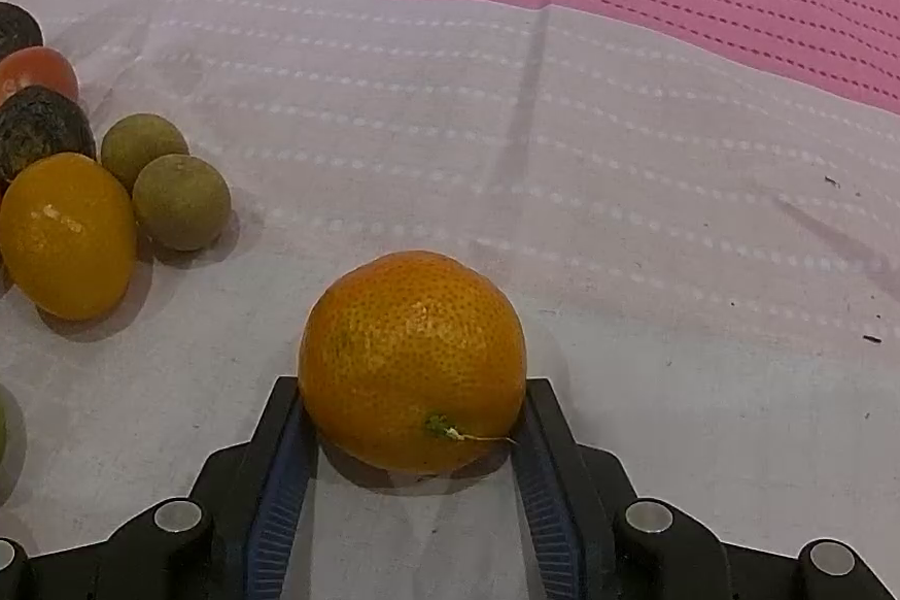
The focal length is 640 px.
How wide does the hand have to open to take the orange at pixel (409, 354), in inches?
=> 1.5 inches.
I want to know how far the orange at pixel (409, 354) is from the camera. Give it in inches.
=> 3.9 inches.
